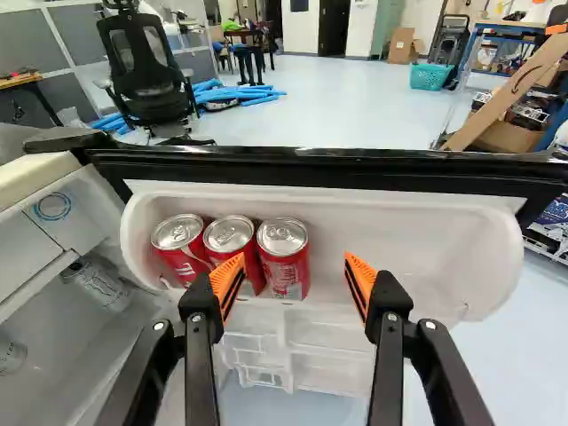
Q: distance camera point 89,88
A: Approx. 224 centimetres
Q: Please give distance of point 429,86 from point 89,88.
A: Approx. 442 centimetres
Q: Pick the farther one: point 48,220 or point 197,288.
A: Point 48,220
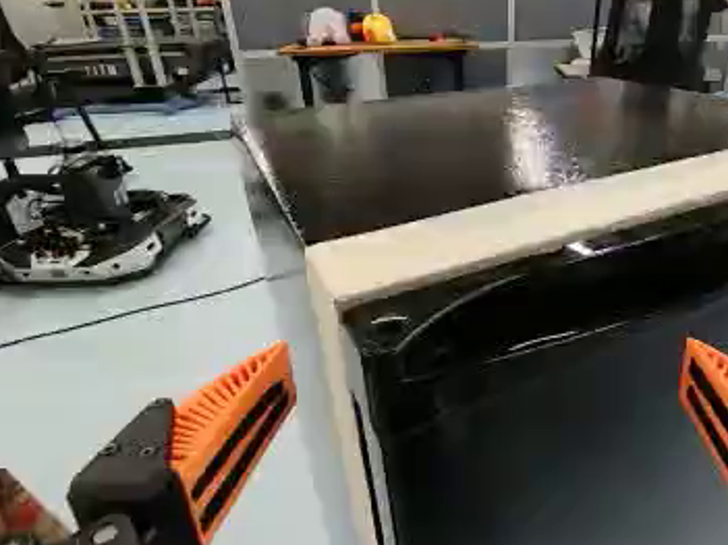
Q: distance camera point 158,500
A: Approx. 13 centimetres
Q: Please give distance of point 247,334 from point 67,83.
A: Approx. 416 centimetres
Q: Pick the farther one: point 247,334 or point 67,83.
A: Point 67,83
